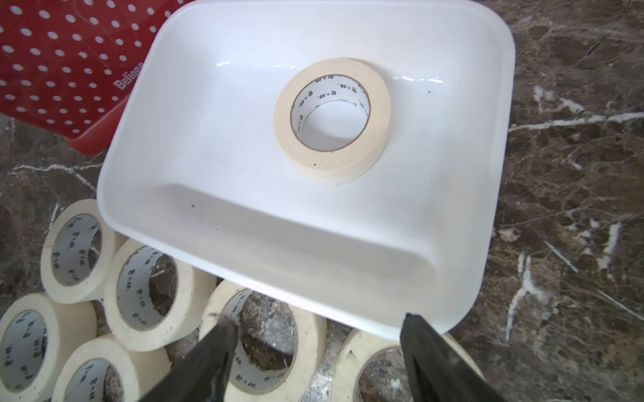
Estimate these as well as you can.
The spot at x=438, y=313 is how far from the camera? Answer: It's roughly 145 mm from the lens.
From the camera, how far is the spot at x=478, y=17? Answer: Roughly 175 mm.
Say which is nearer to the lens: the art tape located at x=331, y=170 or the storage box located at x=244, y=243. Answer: Pretty sure it's the art tape.
